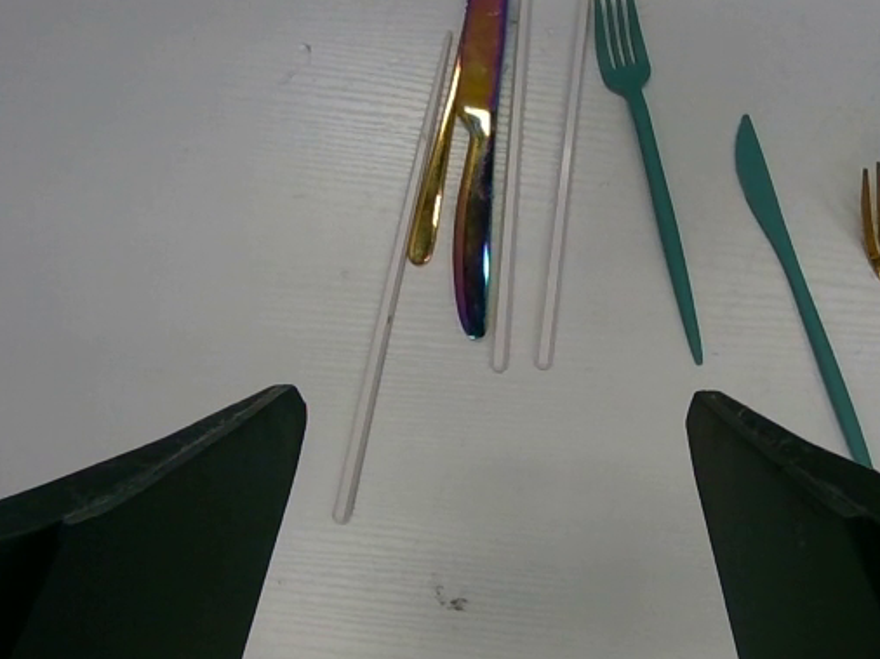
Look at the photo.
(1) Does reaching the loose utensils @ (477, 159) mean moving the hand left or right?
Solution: Left
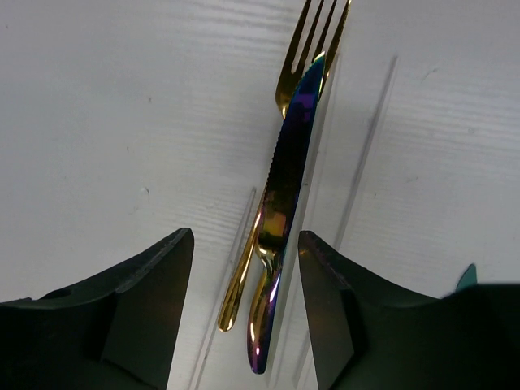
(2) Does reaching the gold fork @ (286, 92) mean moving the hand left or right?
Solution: Right
